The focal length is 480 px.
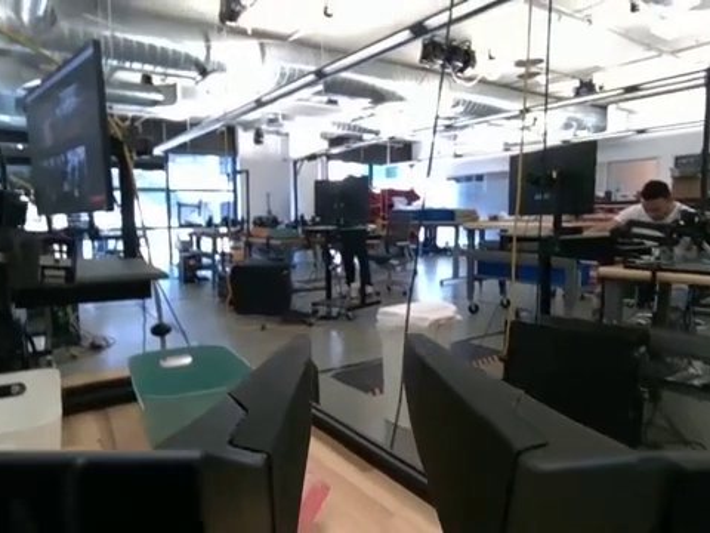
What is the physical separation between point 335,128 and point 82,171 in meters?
4.726

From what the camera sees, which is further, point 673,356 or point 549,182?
point 549,182

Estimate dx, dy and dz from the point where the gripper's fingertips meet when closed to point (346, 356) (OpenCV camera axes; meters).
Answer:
(-0.073, 0.688, 3.679)

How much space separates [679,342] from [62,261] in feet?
8.481

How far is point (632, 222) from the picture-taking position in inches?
113.04

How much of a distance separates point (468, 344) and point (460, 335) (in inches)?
9.23

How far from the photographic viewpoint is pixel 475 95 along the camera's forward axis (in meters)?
5.478

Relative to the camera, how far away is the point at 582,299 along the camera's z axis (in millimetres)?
3697

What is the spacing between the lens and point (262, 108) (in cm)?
522.7

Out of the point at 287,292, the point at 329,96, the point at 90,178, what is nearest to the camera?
the point at 90,178

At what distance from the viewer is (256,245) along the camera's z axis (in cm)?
518.0

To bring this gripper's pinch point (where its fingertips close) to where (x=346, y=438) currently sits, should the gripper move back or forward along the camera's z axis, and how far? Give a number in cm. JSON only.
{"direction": "forward", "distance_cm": 47.6}

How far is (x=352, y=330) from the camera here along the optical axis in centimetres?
457.3

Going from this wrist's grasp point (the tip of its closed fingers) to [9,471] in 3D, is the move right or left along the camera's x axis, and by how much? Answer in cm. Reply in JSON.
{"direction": "left", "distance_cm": 2.6}

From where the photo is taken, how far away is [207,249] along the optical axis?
546.3 cm

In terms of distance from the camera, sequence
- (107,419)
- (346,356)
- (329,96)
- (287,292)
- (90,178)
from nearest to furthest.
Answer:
(107,419)
(90,178)
(346,356)
(287,292)
(329,96)

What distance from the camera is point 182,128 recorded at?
5392 millimetres

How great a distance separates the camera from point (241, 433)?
6.1 centimetres

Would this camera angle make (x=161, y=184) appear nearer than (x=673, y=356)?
No

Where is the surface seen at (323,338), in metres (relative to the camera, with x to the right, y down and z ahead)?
(-0.294, 0.646, 4.305)

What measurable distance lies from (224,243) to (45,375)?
16.372ft

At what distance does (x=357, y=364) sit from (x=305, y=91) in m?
3.108

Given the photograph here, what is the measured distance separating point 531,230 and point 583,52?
289.2cm

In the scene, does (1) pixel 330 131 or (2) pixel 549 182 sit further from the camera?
(1) pixel 330 131

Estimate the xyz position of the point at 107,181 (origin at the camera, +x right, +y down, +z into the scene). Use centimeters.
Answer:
(-55.0, -18.9, 102.0)

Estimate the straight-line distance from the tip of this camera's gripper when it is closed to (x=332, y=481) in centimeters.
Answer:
45.1

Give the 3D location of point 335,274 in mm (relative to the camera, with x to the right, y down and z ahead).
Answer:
(-238, 93, 5443)
